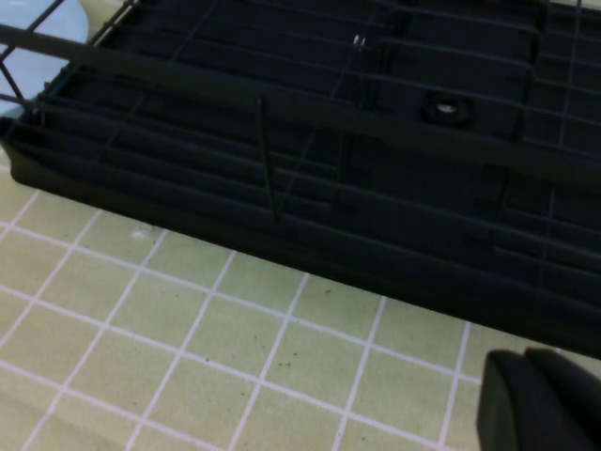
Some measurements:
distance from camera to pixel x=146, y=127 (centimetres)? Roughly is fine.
I'd say 39 centimetres.

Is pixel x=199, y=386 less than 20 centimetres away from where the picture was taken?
nope

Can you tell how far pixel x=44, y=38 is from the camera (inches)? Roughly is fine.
Roughly 10 inches.

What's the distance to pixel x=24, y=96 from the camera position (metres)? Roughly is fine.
Roughly 0.41 metres from the viewpoint.

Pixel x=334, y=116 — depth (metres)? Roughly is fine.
It's 0.24 metres away.

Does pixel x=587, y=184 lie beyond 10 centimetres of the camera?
yep

